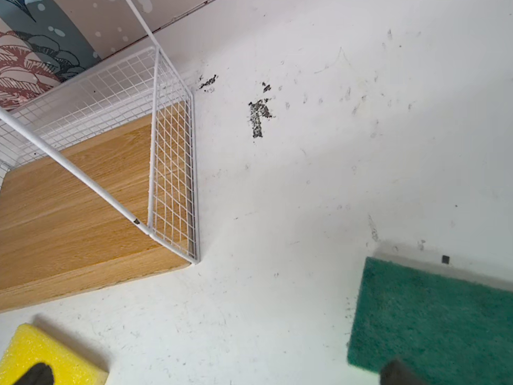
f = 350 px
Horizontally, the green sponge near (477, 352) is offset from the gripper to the right.
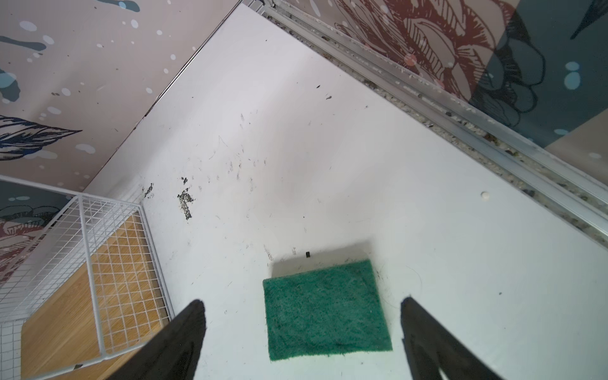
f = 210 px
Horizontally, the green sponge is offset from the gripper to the right.
